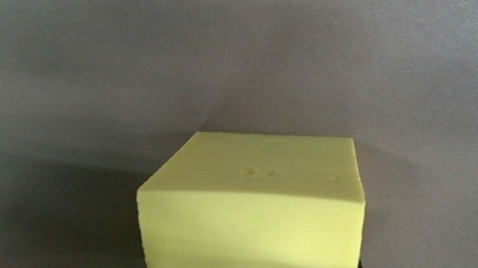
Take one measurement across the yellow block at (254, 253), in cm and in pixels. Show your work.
True span ≈ 5.9 cm
Edge pixels: (145, 253), (358, 253)
Span in the image = 358 - 145 = 213 px
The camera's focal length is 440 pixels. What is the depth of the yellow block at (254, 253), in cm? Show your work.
Distance = focal length * true span / span in the image = 440 * 5.9 / 213 = 12.2 cm
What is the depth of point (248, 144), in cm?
15.7
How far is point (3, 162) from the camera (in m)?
0.19
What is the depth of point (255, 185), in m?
0.12
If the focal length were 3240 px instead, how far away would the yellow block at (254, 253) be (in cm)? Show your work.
Distance = focal length * true span / span in the image = 3240 * 5.9 / 213 = 89.7 cm
